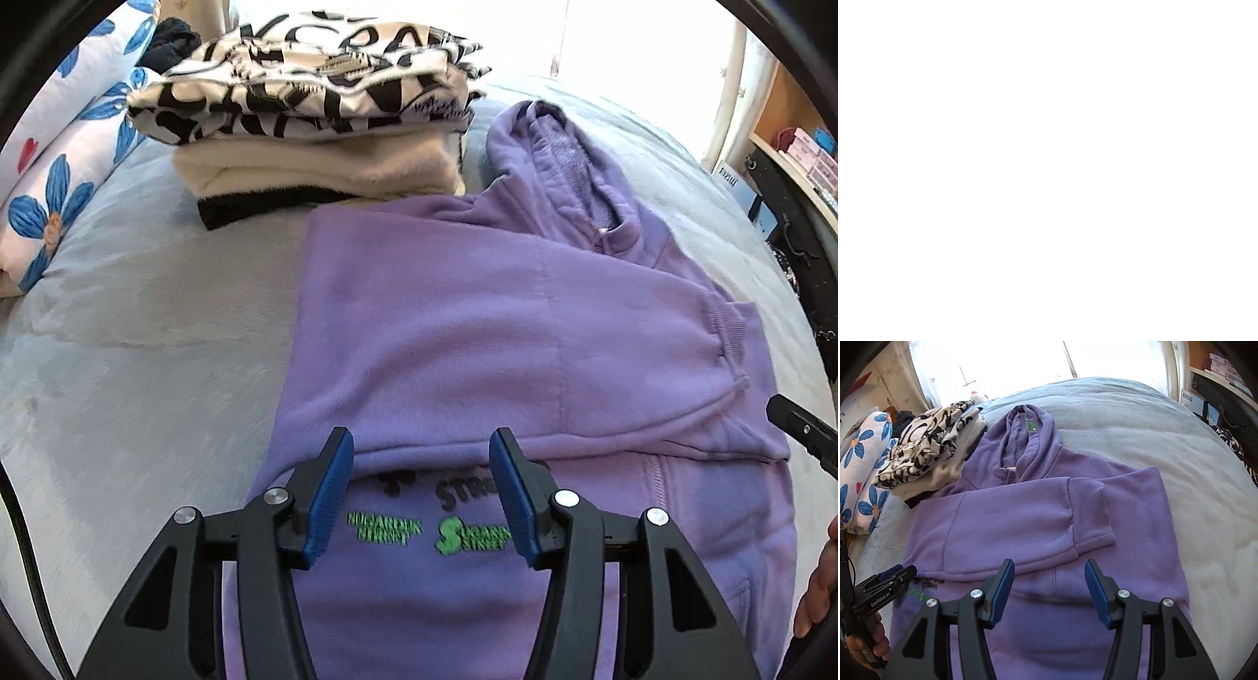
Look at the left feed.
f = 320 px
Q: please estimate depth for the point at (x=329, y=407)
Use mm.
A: 148 millimetres.
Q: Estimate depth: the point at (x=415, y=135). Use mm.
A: 197 millimetres.
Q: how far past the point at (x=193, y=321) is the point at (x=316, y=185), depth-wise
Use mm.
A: 49 millimetres.
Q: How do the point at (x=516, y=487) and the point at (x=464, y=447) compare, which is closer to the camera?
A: The point at (x=516, y=487).
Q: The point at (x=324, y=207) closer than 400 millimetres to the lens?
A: Yes.
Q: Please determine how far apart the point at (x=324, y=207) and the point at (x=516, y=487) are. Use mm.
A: 221 millimetres.
